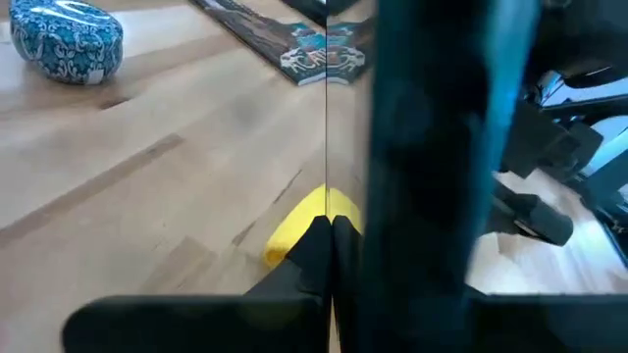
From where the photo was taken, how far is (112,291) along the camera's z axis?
0.151m

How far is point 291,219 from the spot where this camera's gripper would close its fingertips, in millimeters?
117

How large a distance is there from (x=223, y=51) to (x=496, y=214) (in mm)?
322

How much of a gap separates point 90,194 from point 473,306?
204 mm

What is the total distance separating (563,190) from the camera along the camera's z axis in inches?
22.17

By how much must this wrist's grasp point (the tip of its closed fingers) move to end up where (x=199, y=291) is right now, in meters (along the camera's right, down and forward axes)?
(-0.072, 0.041, 0.060)

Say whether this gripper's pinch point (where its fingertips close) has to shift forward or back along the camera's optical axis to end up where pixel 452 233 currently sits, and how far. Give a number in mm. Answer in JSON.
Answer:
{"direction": "back", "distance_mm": 63}

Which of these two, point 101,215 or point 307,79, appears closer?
point 101,215

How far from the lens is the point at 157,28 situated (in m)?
0.332

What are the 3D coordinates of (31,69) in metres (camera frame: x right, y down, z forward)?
(-0.200, -0.078, 0.222)

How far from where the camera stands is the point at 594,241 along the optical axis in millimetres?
462

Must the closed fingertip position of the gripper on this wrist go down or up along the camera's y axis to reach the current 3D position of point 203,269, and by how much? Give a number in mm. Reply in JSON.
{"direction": "down", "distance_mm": 31}

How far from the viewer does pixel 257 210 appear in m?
0.226

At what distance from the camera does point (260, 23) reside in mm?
446

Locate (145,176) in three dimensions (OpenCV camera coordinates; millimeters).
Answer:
(-110, -2, 203)

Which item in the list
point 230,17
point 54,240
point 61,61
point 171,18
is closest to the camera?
point 54,240

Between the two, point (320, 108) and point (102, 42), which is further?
point (320, 108)

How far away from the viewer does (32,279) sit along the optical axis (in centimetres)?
14.1

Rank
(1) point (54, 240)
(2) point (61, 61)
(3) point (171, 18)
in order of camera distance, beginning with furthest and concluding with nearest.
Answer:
1. (3) point (171, 18)
2. (2) point (61, 61)
3. (1) point (54, 240)

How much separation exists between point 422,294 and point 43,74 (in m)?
0.282

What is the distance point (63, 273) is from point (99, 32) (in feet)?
0.542

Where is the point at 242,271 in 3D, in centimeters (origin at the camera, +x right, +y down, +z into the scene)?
(-4.4, 5.4, 18.8)

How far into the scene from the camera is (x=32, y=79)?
8.50 inches

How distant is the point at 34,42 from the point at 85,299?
169 millimetres

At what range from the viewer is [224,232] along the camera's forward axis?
201mm

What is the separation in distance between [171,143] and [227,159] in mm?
41

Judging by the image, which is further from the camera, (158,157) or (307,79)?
(307,79)
